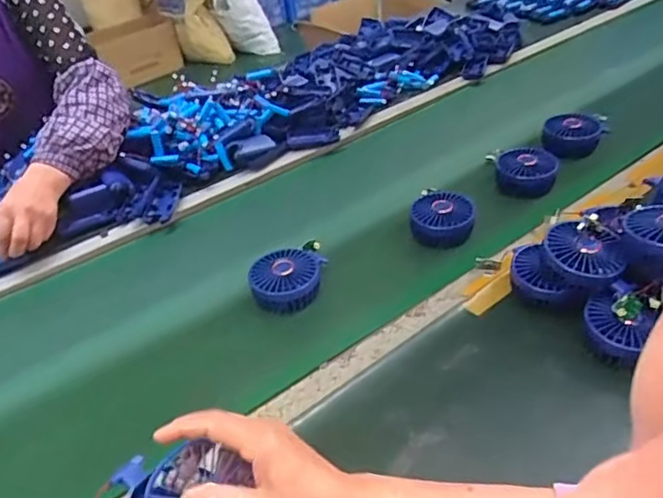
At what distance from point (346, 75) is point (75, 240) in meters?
0.628

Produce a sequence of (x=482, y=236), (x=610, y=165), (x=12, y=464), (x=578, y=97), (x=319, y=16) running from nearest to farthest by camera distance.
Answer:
(x=12, y=464)
(x=482, y=236)
(x=610, y=165)
(x=578, y=97)
(x=319, y=16)

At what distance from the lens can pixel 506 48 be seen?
134.2 centimetres

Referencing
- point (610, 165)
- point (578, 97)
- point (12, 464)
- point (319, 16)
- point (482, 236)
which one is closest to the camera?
point (12, 464)

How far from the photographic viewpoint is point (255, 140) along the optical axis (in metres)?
1.005

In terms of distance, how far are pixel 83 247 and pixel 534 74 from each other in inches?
38.85

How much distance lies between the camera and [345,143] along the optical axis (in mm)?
1071

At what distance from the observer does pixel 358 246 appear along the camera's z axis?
0.831m

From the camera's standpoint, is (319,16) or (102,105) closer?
(102,105)

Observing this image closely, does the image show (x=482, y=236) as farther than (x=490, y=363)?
Yes

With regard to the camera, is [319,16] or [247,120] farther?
[319,16]

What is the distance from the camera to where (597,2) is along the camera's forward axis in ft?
5.263

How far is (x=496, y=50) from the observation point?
1.329 meters

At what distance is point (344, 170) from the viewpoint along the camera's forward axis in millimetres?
1070

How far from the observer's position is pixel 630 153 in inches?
39.62

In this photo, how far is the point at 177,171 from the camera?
0.958 meters

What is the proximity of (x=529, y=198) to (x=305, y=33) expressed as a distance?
1039mm

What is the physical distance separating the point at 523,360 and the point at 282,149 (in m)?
0.562

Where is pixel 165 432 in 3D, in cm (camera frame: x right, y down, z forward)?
(-12.0, 13.2, 42.4)

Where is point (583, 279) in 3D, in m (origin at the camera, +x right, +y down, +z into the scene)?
(0.267, 0.032, 0.625)

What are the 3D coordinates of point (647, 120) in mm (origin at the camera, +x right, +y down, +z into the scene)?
(551, -224, 1025)

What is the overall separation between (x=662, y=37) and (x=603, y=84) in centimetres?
23.8

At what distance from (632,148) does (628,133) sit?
31mm
